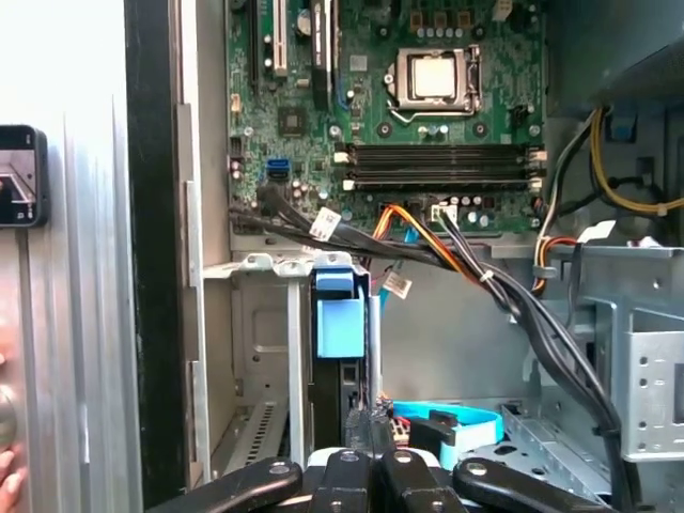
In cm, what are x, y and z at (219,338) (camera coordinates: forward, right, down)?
(29.8, -8.7, 5.4)

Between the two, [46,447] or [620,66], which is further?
[46,447]

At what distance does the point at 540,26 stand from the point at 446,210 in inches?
6.64

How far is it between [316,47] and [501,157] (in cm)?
16.2

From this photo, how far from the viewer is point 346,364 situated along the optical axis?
196mm

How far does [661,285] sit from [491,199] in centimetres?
13.4

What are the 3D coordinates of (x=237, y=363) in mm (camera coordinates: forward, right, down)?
(343, -85, 83)

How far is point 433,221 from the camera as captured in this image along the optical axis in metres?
0.323

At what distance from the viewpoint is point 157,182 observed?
6.64 inches

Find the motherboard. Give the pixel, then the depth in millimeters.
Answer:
(428, 96), 322 millimeters

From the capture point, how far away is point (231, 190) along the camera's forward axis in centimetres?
32.3

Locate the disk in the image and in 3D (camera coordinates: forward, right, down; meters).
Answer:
[341,320], at (0.191, 0.000, 0.026)

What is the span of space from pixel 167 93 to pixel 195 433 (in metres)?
0.142

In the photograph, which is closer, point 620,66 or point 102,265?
point 620,66

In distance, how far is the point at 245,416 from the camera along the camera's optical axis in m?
0.331

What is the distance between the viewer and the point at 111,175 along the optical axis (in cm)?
33.7

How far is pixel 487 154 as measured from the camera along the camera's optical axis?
1.062 ft

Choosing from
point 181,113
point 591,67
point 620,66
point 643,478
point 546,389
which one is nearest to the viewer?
point 181,113

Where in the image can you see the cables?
(481, 274)

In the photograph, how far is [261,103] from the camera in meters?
0.323
